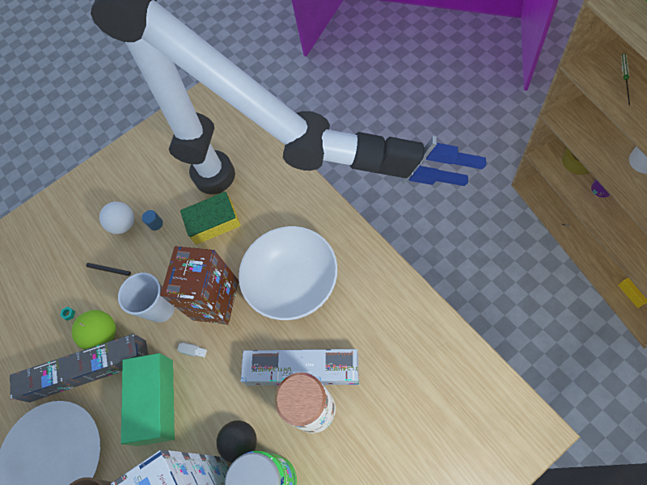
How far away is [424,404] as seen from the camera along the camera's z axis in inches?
29.47

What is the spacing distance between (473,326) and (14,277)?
1.321m

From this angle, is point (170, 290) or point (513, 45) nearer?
point (170, 290)

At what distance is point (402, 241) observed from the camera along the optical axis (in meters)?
1.862

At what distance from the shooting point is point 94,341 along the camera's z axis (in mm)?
802

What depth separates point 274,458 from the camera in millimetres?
651

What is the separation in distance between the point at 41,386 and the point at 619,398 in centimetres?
155.0

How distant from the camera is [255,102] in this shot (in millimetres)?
681

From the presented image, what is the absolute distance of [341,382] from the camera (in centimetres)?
75.6

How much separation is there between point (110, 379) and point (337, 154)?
50.2 cm

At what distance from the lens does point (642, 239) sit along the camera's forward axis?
1538 millimetres

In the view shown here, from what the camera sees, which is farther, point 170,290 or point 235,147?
point 235,147

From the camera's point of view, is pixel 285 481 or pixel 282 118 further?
pixel 282 118

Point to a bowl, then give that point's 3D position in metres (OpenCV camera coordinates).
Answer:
[288, 273], at (-0.058, 0.051, 0.855)

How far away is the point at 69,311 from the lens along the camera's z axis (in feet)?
2.854

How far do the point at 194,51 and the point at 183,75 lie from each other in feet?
6.010

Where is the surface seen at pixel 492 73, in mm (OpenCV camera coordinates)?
(686, -689, 2114)

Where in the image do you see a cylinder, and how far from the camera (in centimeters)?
(152, 220), 89.8 centimeters

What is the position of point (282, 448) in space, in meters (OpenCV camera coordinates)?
(-0.059, 0.296, 0.749)
